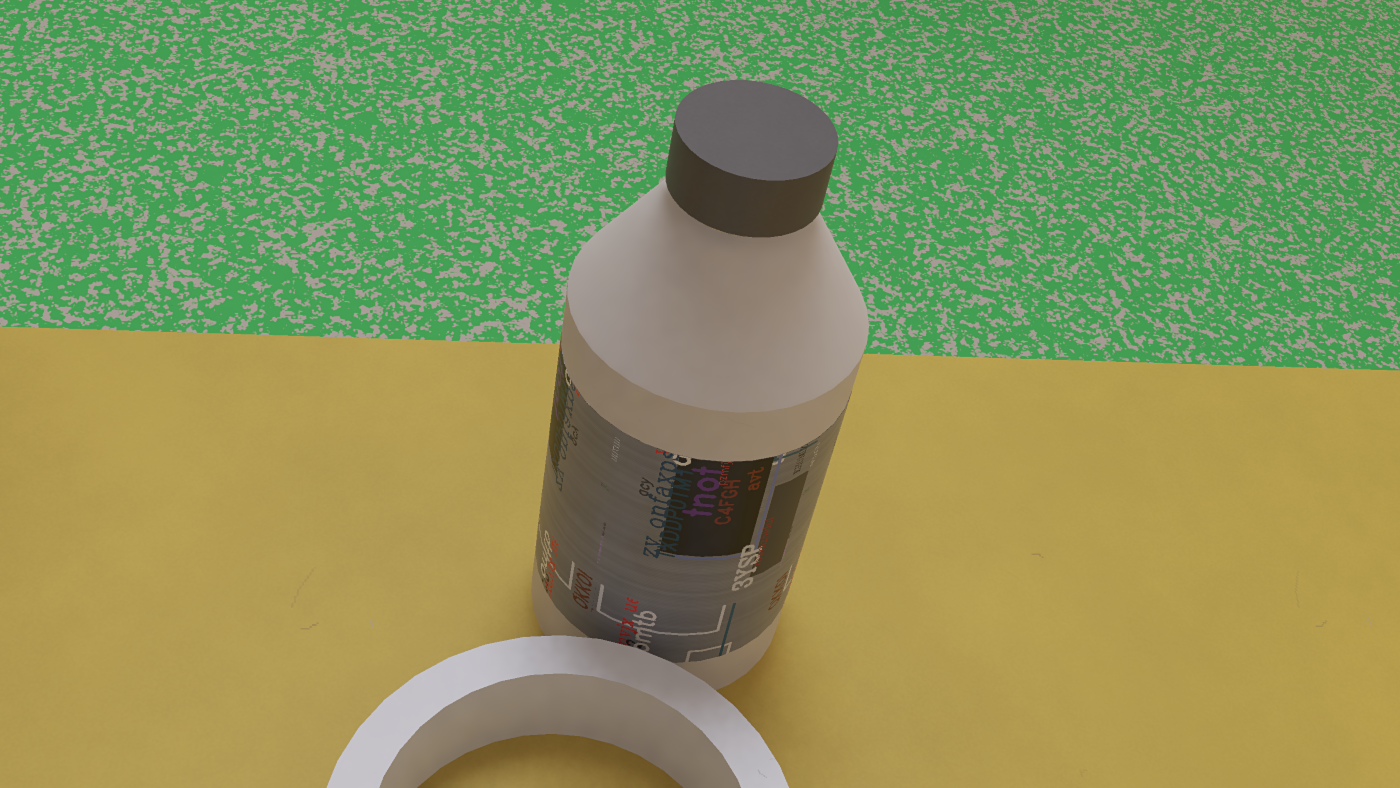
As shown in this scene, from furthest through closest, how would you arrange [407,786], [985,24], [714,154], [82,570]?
1. [985,24]
2. [82,570]
3. [407,786]
4. [714,154]

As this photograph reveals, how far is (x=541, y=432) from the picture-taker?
408 millimetres

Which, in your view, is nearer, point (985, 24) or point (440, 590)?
point (440, 590)

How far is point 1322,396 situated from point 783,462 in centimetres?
23.7

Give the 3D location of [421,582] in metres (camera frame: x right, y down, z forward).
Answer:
(-0.067, 0.045, 0.369)

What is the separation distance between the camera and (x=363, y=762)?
0.31 m

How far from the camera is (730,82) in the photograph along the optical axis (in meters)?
0.29

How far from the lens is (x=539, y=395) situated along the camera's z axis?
418mm

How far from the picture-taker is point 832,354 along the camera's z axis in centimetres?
29.6

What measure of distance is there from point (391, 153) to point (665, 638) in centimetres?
153.6

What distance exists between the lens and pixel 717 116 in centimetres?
28.0

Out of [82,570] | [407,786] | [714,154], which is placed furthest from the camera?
[82,570]

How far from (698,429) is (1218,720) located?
0.17 metres

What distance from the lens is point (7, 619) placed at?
1.132ft

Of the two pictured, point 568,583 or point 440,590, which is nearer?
point 568,583

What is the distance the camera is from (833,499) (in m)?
0.41

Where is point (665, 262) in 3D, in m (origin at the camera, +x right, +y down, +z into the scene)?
(-0.006, -0.024, 0.285)

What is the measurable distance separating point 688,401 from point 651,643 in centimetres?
7.6

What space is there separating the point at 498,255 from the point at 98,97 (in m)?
0.52

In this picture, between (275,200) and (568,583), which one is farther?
(275,200)

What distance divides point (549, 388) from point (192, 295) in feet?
4.16

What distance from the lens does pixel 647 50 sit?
202.6 centimetres

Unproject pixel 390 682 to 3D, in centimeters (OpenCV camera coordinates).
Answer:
(-7.0, 6.5, 34.9)
